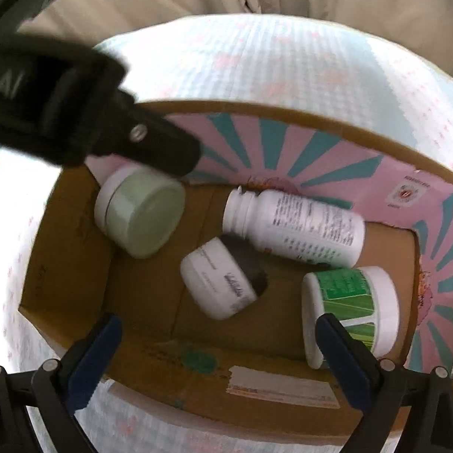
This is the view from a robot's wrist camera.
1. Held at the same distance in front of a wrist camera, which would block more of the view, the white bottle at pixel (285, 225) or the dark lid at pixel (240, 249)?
the white bottle
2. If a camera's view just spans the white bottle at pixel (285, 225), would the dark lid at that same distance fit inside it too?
yes
